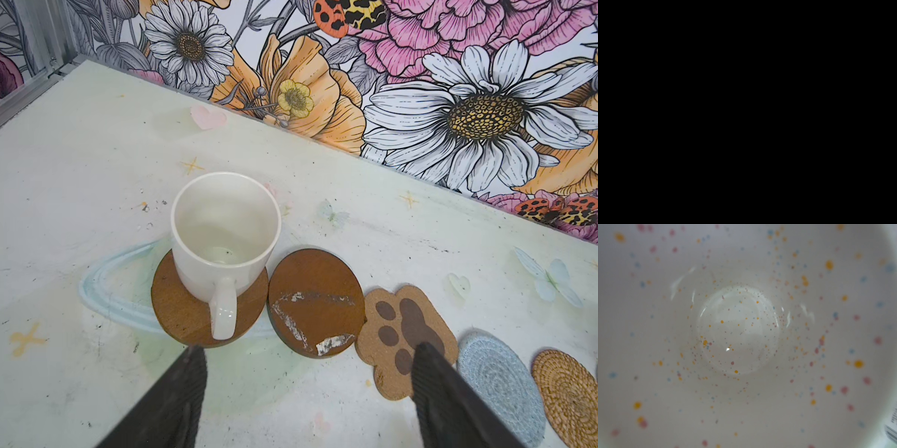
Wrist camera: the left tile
How deep is the tan paw-print coaster at 388,317 relative to the fingertips, in the gripper's pointing direction? Reply in plain English.
The forward offset of the tan paw-print coaster at 388,317 from the gripper's fingertips along the gripper's axis is 18.6 cm.
What's the lateral misalignment of the tan paw-print coaster at 388,317 relative to the jaws? Reply in plain English.
The lateral offset of the tan paw-print coaster at 388,317 from the gripper fingertips is 9.1 cm right.
